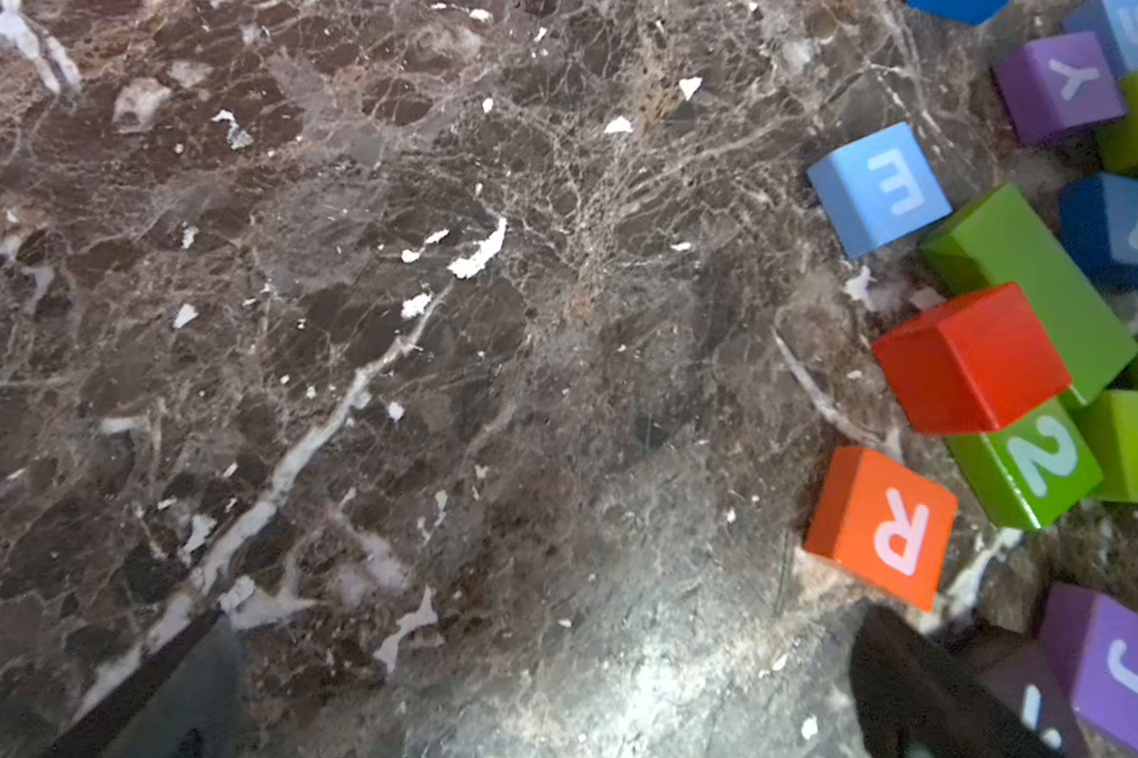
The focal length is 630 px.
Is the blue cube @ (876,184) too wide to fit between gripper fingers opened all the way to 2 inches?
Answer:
no
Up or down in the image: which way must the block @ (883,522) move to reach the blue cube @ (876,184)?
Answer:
up
